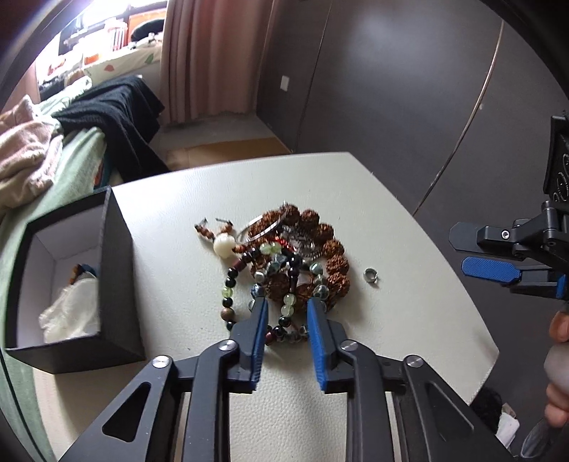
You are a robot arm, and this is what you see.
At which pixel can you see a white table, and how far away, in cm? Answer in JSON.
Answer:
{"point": [409, 320], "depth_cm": 16.1}
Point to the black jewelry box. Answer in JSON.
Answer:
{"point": [117, 284]}
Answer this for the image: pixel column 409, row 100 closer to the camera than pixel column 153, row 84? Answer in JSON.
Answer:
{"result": true}
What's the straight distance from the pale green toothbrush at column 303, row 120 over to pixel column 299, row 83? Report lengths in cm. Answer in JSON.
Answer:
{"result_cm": null}
